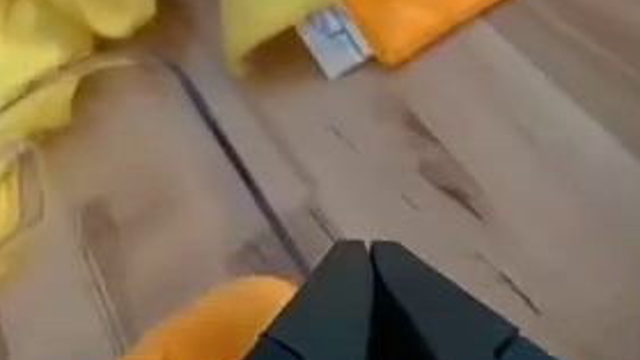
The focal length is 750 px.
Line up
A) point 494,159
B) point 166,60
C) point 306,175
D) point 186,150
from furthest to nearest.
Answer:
point 166,60 → point 186,150 → point 306,175 → point 494,159

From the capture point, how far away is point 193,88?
1.054ft

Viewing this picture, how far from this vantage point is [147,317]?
0.271 meters

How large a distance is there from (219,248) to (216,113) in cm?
6.3

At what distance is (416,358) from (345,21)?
9.13 inches

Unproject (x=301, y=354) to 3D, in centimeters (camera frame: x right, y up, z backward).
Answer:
(-0.2, -1.6, -7.1)

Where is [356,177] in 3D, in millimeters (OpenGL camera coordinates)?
(13, 1, -272)

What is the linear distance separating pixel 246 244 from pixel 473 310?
19.6 centimetres

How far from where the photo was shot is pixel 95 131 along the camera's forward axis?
0.327m

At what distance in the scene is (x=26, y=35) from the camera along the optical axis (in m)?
0.338

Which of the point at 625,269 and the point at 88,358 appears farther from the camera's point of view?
the point at 88,358

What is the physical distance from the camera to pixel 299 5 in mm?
292

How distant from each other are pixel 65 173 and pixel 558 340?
0.693 feet

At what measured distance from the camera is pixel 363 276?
9.2cm

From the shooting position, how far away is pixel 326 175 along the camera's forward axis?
0.277 m

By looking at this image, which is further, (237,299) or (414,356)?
(237,299)

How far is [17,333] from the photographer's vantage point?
286 mm

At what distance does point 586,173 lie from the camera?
245 millimetres

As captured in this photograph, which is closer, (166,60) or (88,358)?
(88,358)

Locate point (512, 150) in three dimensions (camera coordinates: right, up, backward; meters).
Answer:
(0.066, 0.010, -0.257)

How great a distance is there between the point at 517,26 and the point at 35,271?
8.33 inches

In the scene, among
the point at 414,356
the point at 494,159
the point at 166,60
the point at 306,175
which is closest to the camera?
the point at 414,356

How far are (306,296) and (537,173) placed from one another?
0.594 ft
